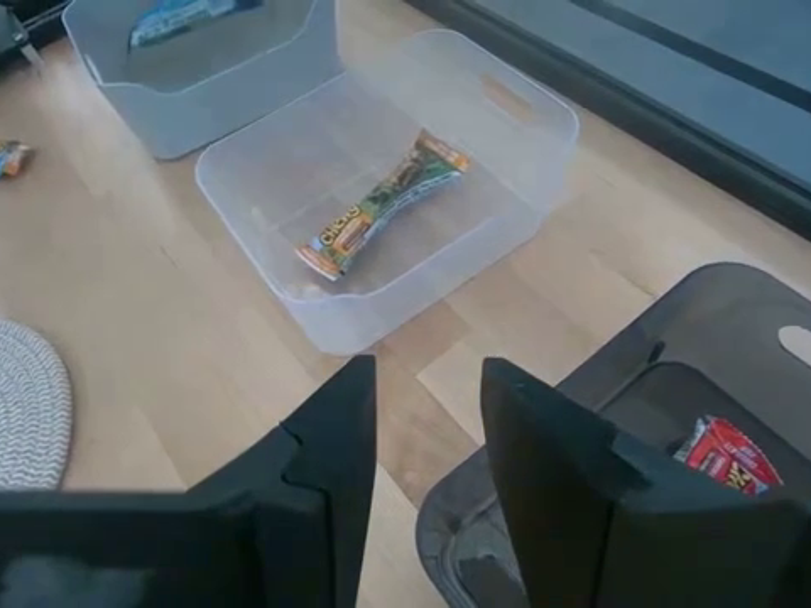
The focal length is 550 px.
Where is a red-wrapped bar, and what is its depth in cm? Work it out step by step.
Position in the image: (727, 455)
Opposite edges: (692, 433), (773, 486)
Apparent size = sqrt((773 - 692)^2 + (486 - 433)^2) = 97 px
Physical size ≈ 4.2 cm
Distance = focal length * physical size / apparent size = 550 * 4.2 / 97 = 23.8 cm
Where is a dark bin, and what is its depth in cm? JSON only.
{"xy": [712, 365], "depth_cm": 29.7}
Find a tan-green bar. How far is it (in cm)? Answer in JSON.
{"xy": [382, 201], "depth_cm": 36.2}
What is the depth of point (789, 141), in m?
0.389
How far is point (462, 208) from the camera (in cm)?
38.4
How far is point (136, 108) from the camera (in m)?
0.393
